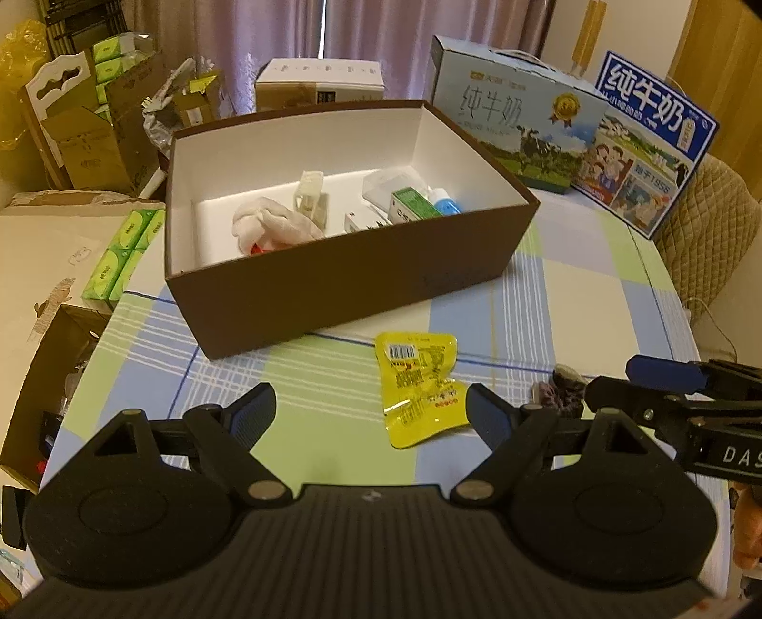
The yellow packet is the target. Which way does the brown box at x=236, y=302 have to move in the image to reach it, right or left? right
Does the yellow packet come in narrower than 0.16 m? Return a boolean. true
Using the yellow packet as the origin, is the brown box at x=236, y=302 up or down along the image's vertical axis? up
